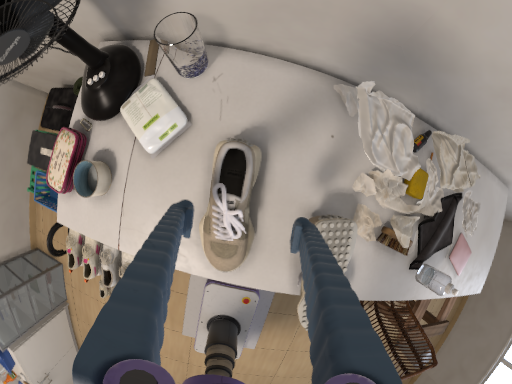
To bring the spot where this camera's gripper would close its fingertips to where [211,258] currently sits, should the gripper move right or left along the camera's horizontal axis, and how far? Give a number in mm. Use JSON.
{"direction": "left", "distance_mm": 71}

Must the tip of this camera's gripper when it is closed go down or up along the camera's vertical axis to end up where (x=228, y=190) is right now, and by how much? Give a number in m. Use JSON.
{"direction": "up", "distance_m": 0.051}

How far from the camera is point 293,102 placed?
0.445 meters

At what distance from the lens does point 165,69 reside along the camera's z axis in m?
0.421

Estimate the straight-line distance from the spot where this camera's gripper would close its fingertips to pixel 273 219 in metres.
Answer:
0.175

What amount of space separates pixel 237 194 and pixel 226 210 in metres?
0.081

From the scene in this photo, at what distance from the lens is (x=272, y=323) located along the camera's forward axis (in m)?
1.323

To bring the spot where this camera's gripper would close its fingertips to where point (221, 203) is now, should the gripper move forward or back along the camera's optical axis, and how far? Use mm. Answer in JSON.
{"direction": "forward", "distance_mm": 51}

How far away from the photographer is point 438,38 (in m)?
0.188

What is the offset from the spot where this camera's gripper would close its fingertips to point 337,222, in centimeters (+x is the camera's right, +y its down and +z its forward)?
(16.6, 0.7, 7.0)

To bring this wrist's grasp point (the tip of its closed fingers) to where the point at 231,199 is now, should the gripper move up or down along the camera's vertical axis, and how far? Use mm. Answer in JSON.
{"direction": "up", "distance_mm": 35}

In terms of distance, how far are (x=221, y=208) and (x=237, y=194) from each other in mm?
84

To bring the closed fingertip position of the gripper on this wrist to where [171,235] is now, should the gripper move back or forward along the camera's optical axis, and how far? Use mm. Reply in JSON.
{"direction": "back", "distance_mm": 143}

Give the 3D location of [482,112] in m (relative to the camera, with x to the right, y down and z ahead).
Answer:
(0.533, -0.187, 0.277)

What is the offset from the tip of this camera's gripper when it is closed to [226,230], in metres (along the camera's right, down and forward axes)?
(-0.034, 0.022, 0.083)

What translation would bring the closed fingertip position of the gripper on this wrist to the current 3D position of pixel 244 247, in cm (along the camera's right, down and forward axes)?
(-0.4, 6.3, 11.9)

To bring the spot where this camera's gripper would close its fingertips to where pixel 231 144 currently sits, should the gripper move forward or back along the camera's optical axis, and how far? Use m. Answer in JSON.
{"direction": "forward", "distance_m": 0.046}

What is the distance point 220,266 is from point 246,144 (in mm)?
245

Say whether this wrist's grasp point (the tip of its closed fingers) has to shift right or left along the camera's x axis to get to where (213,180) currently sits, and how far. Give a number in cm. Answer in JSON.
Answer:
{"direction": "left", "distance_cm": 5.5}

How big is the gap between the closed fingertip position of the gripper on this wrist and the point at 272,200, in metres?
0.173
